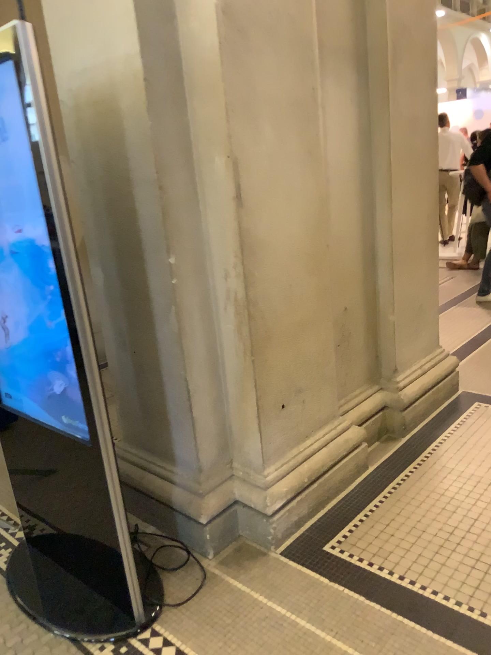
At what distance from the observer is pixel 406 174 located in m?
2.74

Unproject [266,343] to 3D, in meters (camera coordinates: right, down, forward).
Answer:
(0.07, 0.07, 2.07)

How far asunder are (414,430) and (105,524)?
5.28ft

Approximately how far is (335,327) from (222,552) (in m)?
1.06

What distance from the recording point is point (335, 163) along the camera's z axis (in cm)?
241

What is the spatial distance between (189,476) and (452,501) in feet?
3.63

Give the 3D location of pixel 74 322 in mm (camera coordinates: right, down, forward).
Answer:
(-479, -9, 1506)

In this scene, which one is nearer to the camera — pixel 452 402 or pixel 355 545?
pixel 355 545

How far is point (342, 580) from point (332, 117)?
1.86m

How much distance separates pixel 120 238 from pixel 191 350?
508 mm

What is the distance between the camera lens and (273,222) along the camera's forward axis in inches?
79.7

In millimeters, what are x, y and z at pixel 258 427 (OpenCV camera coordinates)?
(46, 394, 2102)

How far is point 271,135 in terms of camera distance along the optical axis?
1.96 metres

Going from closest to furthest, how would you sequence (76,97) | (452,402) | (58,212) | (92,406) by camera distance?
(58,212)
(92,406)
(76,97)
(452,402)

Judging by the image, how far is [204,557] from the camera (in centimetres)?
209

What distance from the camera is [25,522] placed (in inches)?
97.0

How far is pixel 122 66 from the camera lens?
1788 mm

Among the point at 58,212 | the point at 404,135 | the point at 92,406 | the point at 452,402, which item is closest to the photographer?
the point at 58,212

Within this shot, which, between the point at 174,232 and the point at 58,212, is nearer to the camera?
the point at 58,212

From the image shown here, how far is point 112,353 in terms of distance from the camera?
7.61ft

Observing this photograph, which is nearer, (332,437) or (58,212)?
(58,212)

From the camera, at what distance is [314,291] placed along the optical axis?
228 cm

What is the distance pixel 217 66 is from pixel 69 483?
208 cm
